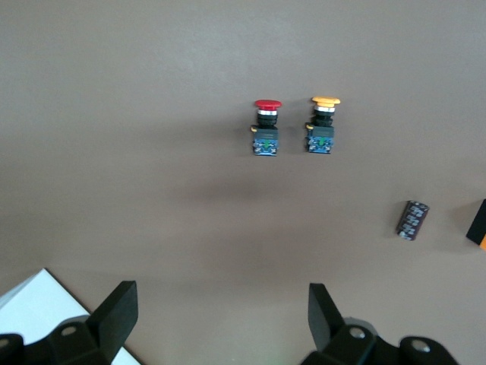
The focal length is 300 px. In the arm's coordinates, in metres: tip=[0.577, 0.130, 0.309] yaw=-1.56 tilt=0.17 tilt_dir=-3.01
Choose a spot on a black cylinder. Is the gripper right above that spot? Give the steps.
Black cylinder: pixel (414, 220)
Spot straight below the gripper: (231, 165)
Gap right in the image ≈ 0.297 m
Gap up in the image ≈ -0.091 m
Image right, in the arm's axes = (cos(yaw), sin(yaw)) = (cos(-1.56), sin(-1.56)) = (0.011, -1.000)
Image up, in the arm's axes = (-sin(yaw), cos(yaw)) = (1.000, 0.011)
Move = gap right · image right + gap up · image up = 0.297 · (0.011, -1.000) + (-0.091) · (1.000, 0.011) = (-0.088, -0.298) m
Target = tip + move = (0.577, 0.130) + (-0.088, -0.298) = (0.489, -0.168) m
Distance to move = √((-0.088)² + (-0.298)²) = 0.311 m
Lined up (within 0.02 m)? 0.311 ≥ 0.02, so no
